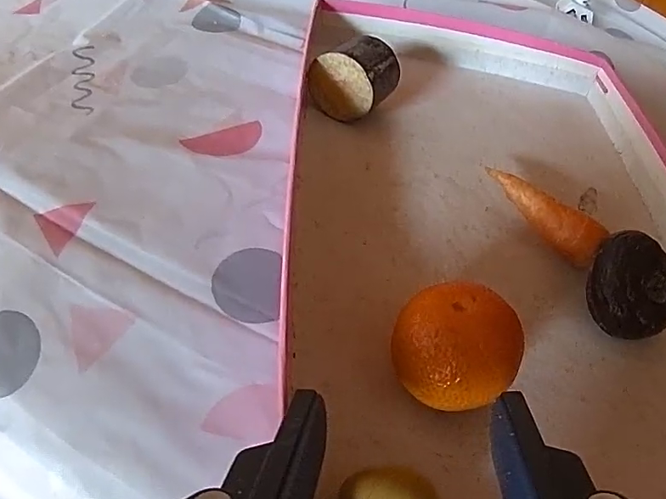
Prompt: If the dark round fruit at (x=633, y=278) were packed so it is in the same image column as the orange at (x=459, y=336), would that mean pushing it left?
A) yes
B) no
Response: A

Prompt: Would a robot be mistaken if it reported that the carrot at (x=572, y=232) appears right of the orange at (x=459, y=336) in the camera image?
A) yes
B) no
Response: B

Prompt: Starting at the middle of the photo, does the path to the dark round fruit at (x=633, y=278) head towards or away from the left border?
A) towards
B) away from
Response: B

Prompt: Going from the top of the image toward the bottom, which do you get to later: the orange at (x=459, y=336) or the carrot at (x=572, y=232)?
A) the orange
B) the carrot
Response: A

Prompt: If y counts upward from the bottom of the image, does min(y of the carrot at (x=572, y=232), y of the orange at (x=459, y=336)) equal the y of the carrot at (x=572, y=232)?
A) no
B) yes
Response: A

